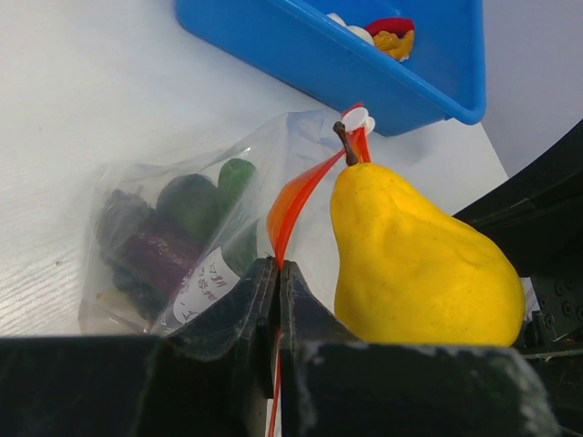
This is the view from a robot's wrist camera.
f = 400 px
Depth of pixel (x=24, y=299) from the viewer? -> Depth: 11.7 in.
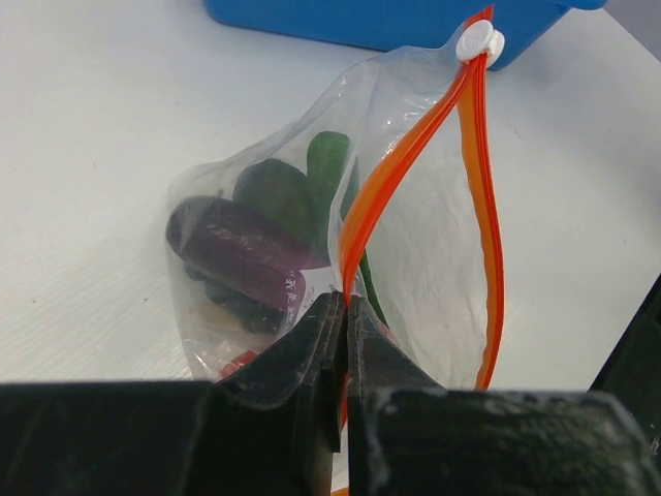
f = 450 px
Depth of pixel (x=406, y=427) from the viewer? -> Depth: 1.2 in.
